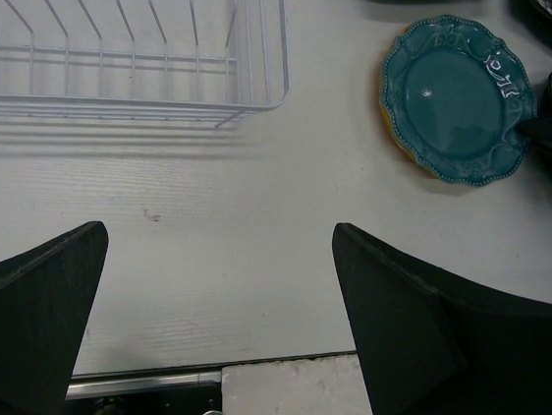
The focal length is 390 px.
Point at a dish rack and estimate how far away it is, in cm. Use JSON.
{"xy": [134, 31], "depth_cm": 38.5}
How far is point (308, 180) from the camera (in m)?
0.410
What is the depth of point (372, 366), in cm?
10.9
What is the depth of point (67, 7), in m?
0.373
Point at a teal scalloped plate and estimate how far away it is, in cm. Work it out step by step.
Pixel: (457, 90)
Opposite edges: (396, 38), (520, 162)
Size in pixels = √((520 − 396)² + (162 − 38)²) = 175 px
True size ≈ 20.1 cm
Distance from the camera = focal length × true size / size in pixels = 390 × 20.1 / 175 = 44.8 cm
